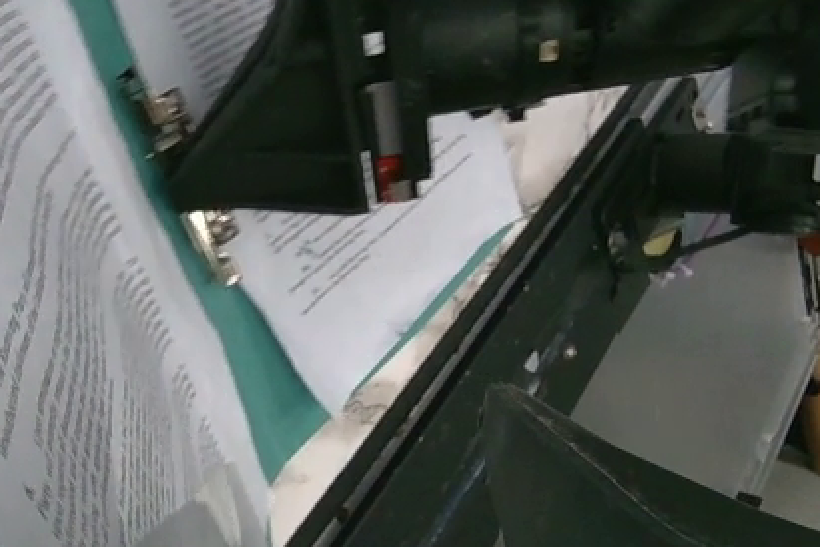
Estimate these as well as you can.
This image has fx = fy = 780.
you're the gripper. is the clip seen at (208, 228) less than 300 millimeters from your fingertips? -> Yes.
